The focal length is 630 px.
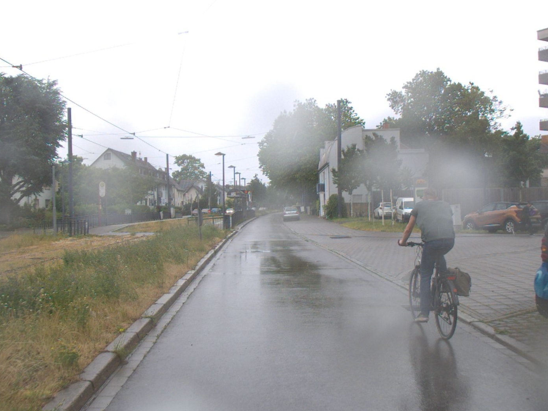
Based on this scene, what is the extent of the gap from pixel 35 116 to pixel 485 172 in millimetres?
39657

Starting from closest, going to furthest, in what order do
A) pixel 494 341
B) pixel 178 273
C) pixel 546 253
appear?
1. pixel 494 341
2. pixel 546 253
3. pixel 178 273

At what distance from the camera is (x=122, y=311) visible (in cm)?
815

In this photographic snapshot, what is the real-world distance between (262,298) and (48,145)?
44.4m

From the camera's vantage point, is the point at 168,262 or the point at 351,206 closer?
the point at 168,262

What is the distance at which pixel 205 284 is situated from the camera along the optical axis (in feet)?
42.0

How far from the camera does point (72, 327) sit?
22.5ft

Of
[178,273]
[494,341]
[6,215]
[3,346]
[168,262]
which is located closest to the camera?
[3,346]

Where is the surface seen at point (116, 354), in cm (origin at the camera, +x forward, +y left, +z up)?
(617, 153, -138)

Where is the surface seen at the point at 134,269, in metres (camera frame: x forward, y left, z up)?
(11.89, 2.61, -1.14)

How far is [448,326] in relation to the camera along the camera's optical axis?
7.23 m

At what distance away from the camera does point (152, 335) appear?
23.8 ft

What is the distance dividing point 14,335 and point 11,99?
48404mm

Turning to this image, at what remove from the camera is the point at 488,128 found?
6474cm

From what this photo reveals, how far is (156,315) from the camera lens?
325 inches

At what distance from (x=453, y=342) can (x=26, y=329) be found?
183 inches

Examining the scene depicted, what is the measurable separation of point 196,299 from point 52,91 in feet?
149

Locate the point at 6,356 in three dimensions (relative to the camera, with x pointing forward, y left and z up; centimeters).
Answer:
(540, 229, -123)

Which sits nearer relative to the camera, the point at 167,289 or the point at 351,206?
the point at 167,289

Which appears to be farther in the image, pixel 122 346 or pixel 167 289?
pixel 167 289

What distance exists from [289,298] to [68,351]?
18.0ft

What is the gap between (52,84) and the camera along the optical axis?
5250cm

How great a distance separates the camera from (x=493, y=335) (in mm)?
7702
